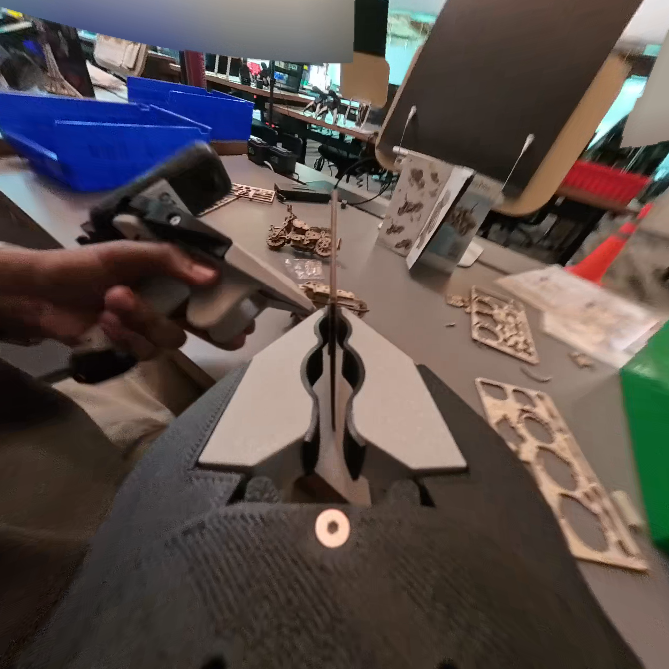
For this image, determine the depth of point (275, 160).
It's roughly 32.3 in from the lens.
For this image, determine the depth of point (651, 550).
It's roughly 8.9 in from the lens.
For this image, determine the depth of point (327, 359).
It's roughly 12.0 in from the lens.
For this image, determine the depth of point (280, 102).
It's roughly 87.2 in from the lens.
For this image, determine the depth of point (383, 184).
It's roughly 99.0 in from the lens.
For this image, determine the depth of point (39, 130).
It's roughly 21.1 in from the lens.
